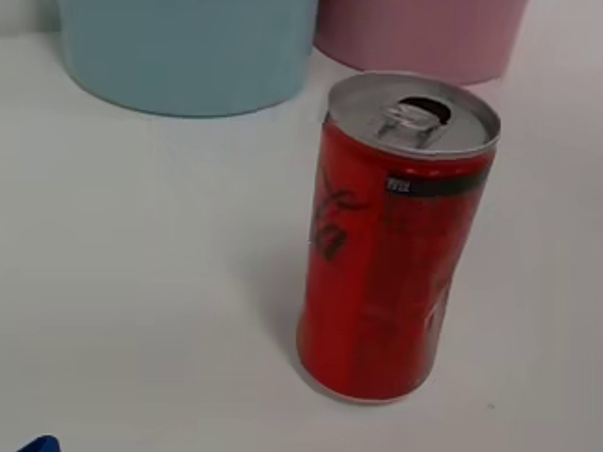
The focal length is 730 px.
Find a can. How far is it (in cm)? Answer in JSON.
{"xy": [401, 181], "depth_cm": 20.0}
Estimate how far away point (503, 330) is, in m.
0.296
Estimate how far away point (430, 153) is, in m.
0.197
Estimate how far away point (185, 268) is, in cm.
30.7
